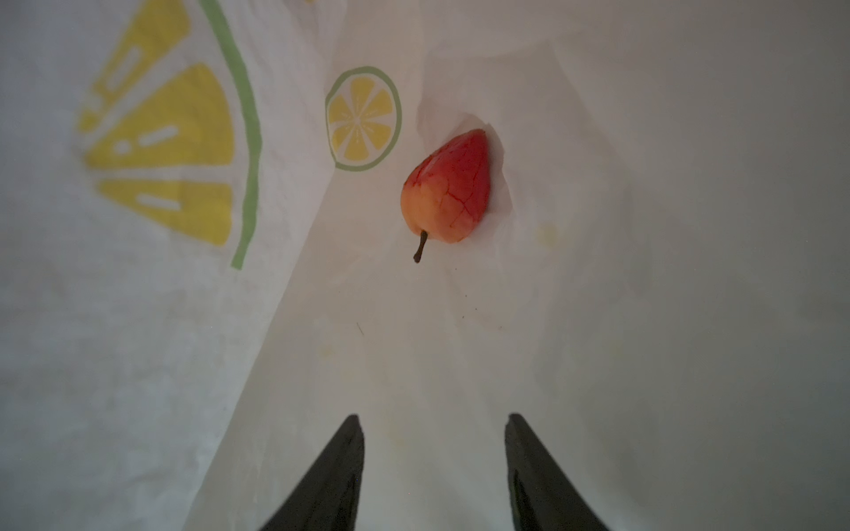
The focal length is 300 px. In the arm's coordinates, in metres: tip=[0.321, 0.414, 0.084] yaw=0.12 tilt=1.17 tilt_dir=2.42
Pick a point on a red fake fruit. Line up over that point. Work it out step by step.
Red fake fruit: at (446, 186)
Spot straight below the gripper: (564, 406)
Offset right in the image ~ -0.032 m
Offset up in the image ~ 0.106 m
Image right, in the arm's axes = (cos(yaw), sin(yaw)) = (cos(0.12), sin(0.12)) = (0.993, 0.120)
Image up, in the arm's axes = (-sin(yaw), cos(yaw)) = (-0.120, 0.993)
Move = offset right * image right + offset up * image up = -0.032 * (0.993, 0.120) + 0.106 * (-0.120, 0.993) = (-0.044, 0.101) m
Target = tip + move = (0.321, 0.414) + (-0.044, 0.101) = (0.277, 0.515) m
Length of the move = sqrt((-0.044)**2 + 0.101**2) = 0.110 m
Lined up already (within 0.02 m)? 0.110 >= 0.02, so no
